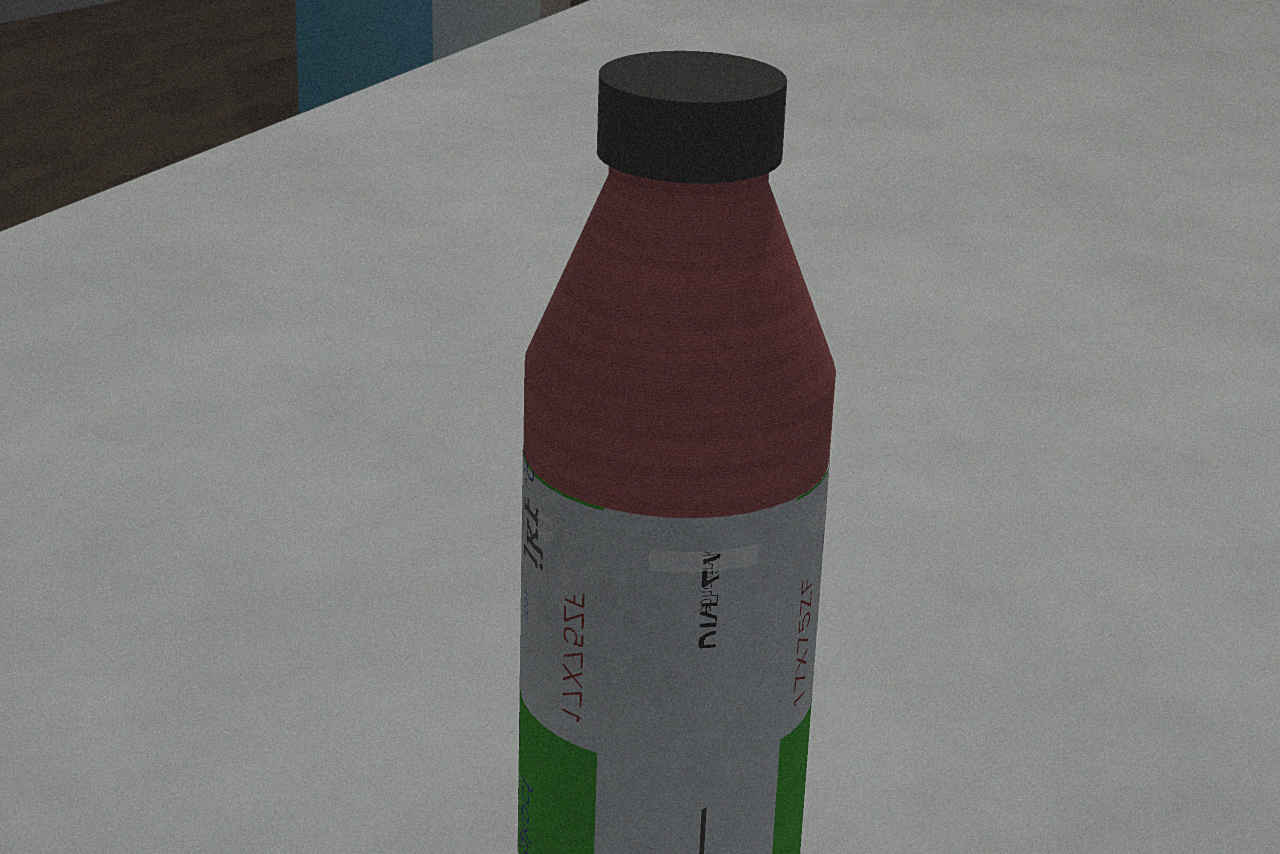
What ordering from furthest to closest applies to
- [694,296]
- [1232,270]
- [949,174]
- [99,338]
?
[949,174], [1232,270], [99,338], [694,296]

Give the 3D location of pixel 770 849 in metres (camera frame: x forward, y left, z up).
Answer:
(0.398, -0.023, -0.075)

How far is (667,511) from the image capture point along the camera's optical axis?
36.1 centimetres

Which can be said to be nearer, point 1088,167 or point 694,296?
point 694,296

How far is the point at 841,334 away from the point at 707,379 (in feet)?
1.128

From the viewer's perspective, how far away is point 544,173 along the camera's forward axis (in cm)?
82.9

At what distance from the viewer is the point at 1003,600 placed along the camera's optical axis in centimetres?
54.3

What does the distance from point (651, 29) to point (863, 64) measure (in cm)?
10.4

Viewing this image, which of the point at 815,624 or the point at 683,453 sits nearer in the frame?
the point at 683,453

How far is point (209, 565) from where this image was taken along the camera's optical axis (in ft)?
1.789

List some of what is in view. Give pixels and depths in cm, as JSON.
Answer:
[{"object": "bottle", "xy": [674, 486], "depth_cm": 36.0}]

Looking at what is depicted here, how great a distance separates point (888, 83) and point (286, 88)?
2.788 m

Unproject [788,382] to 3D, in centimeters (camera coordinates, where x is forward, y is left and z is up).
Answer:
(36.1, -2.4, 0.7)

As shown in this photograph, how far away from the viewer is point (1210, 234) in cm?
79.1

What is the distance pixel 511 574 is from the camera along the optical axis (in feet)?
1.792

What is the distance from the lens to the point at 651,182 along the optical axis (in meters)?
0.354

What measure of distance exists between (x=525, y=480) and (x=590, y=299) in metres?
0.038

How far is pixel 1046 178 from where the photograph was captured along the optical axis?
0.843 metres
